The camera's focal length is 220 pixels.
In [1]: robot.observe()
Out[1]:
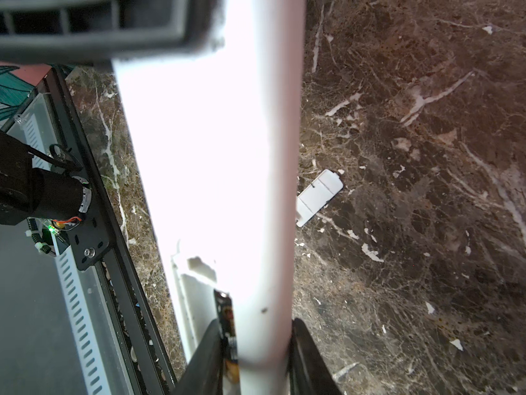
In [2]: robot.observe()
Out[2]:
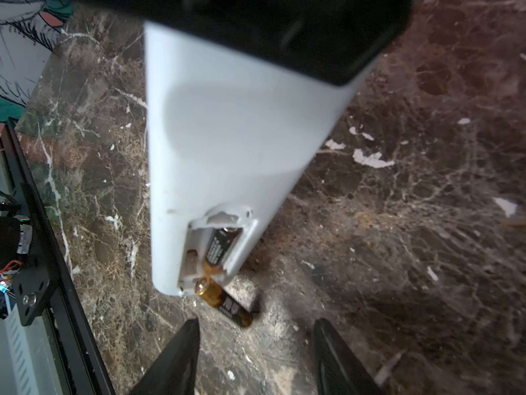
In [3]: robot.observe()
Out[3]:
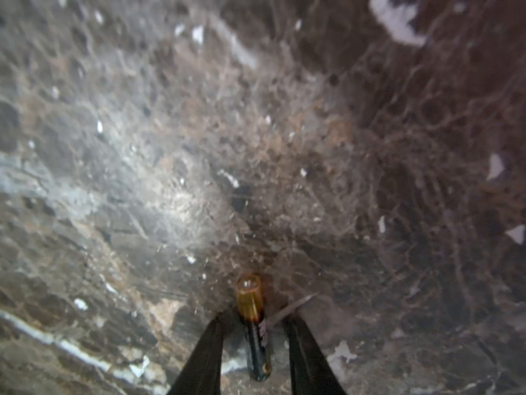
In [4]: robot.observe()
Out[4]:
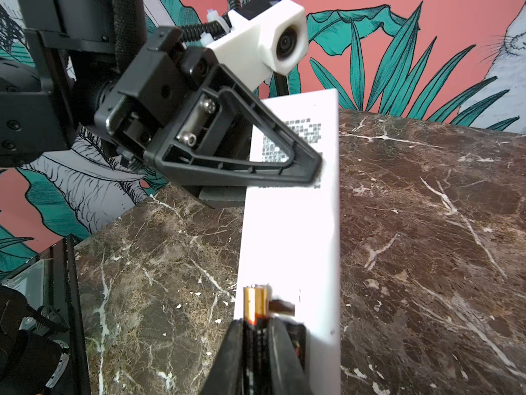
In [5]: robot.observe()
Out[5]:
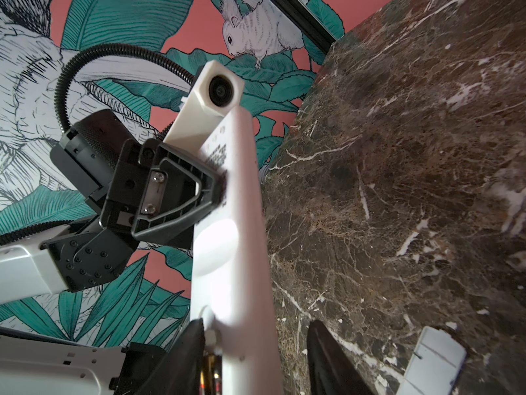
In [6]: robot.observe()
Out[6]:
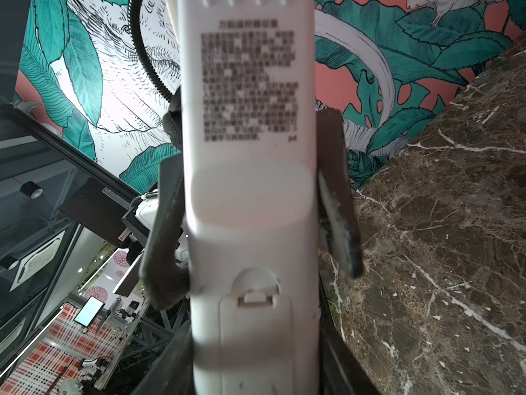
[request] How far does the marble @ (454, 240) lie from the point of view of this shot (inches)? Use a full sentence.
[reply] Along the camera's viewing axis, the marble @ (454, 240) is 14 in out.
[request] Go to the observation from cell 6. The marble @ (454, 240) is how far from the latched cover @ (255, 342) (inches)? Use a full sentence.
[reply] A straight line from the latched cover @ (255, 342) to the marble @ (454, 240) would be 17 in long.
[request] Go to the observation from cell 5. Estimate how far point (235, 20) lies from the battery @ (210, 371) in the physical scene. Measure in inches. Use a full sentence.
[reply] Taking depth into account, the battery @ (210, 371) and point (235, 20) are 27 in apart.
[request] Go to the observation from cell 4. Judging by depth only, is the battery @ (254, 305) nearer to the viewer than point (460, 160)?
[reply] Yes.
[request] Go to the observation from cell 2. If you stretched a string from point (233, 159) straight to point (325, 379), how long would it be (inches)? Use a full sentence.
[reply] From point (233, 159) to point (325, 379) it is 3 in.
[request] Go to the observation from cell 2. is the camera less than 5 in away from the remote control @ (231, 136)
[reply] Yes.
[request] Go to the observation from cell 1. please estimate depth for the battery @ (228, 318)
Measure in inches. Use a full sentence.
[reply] The battery @ (228, 318) lies at roughly 3 in from the camera.
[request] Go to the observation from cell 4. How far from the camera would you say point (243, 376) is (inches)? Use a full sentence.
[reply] Point (243, 376) lies at roughly 3 in from the camera.
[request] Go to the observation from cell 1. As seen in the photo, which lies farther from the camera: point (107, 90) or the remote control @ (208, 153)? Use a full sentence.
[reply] From the camera's viewpoint, the farther of point (107, 90) and the remote control @ (208, 153) is point (107, 90).
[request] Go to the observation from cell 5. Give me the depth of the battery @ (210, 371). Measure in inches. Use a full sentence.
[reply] From the lens, the battery @ (210, 371) is about 3 in away.
